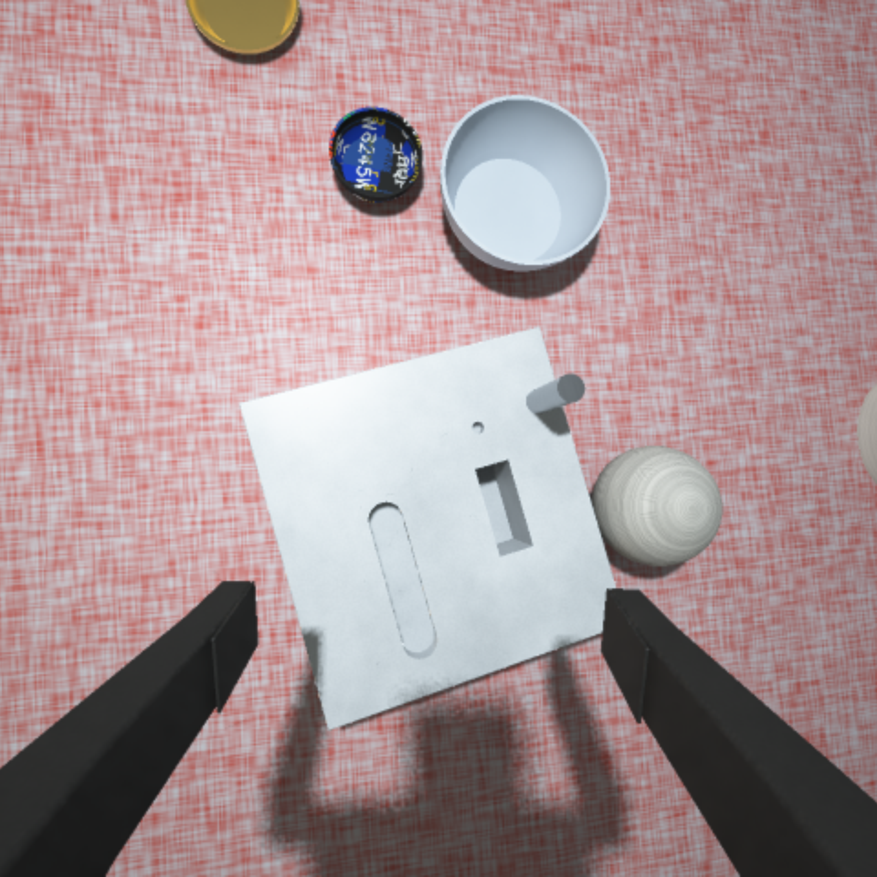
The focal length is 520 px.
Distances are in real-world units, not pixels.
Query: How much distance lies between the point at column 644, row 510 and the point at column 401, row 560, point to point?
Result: about 12.0 cm
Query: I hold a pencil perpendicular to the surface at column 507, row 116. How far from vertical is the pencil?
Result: about 76 deg
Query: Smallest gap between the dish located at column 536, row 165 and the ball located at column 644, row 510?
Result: about 10.7 cm
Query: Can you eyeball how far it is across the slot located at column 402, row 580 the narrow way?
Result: about 1.7 cm
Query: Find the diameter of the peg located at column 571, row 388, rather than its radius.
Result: about 1.2 cm
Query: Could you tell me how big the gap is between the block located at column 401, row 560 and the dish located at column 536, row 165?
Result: about 3.4 cm
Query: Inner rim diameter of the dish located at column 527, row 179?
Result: about 8.9 cm
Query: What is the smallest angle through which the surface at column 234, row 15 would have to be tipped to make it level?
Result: about 0 deg
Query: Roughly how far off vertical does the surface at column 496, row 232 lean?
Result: about 90 deg
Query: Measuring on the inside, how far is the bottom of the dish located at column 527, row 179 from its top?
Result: about 3.4 cm
